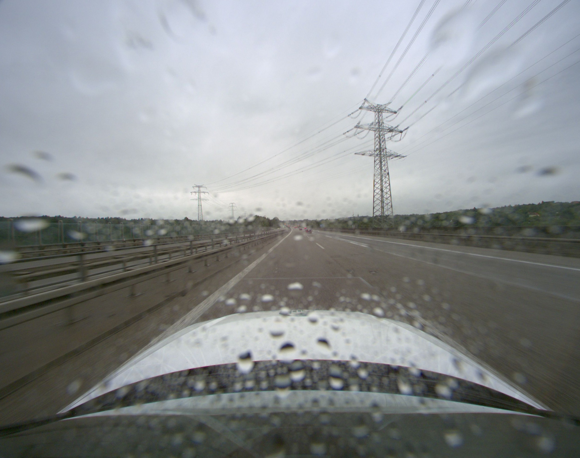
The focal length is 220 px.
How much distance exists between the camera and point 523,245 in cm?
1422

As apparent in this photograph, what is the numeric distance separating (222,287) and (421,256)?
9935 mm

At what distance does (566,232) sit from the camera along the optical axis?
12.4 m

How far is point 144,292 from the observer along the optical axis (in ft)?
16.5

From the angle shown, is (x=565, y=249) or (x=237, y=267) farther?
(x=565, y=249)

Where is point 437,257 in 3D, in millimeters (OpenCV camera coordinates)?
(7139, 1435, 10778)

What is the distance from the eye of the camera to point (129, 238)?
108ft

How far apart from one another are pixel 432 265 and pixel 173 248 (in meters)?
11.7

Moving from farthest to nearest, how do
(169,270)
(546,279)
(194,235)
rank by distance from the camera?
(194,235), (546,279), (169,270)

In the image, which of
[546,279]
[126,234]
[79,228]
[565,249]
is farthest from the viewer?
[126,234]

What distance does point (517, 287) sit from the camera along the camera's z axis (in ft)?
17.5

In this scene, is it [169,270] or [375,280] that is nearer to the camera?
[169,270]

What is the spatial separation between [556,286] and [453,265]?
2.98m

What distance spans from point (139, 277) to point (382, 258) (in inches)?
386

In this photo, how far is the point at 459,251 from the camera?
13.0 meters

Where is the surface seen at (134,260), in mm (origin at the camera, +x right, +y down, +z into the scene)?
(-6163, 1238, 8384)

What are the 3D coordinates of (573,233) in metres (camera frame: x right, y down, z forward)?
(15.59, 0.32, 12.09)

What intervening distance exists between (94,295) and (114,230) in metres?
34.4

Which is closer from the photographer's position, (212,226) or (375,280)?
(375,280)

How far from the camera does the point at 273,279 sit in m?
6.57

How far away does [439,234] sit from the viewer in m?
21.6

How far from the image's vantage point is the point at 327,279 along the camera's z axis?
6.48 meters

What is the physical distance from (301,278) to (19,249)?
2820 centimetres
